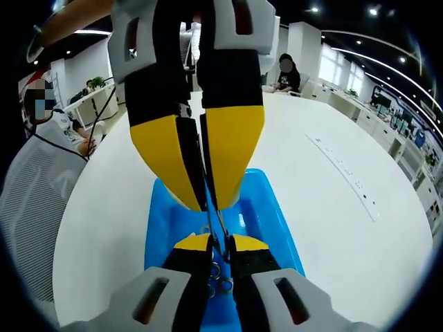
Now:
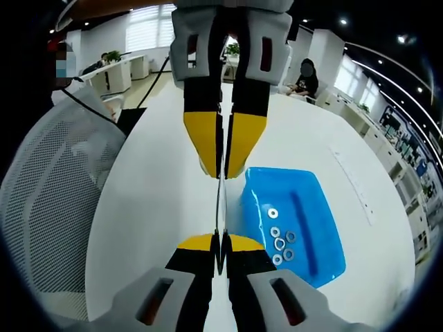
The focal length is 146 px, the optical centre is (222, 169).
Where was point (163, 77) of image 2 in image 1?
hidden
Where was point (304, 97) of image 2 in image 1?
[288, 92]
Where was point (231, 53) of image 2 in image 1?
hidden
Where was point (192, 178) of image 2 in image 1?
[127, 196]
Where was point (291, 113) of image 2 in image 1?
hidden
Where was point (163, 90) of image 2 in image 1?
hidden
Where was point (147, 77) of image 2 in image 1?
hidden
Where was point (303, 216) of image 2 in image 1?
[256, 232]
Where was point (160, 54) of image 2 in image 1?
hidden
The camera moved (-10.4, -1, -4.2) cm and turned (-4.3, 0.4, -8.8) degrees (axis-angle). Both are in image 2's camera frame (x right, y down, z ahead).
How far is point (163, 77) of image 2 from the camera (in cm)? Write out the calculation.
In image 1: hidden, so can't triangulate
Depth by eye ≈ 317.7 cm
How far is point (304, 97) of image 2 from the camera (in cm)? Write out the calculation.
In image 1: (288, 92)
Lens distortion: too large to triangulate
Depth by eye ≈ 174.3 cm
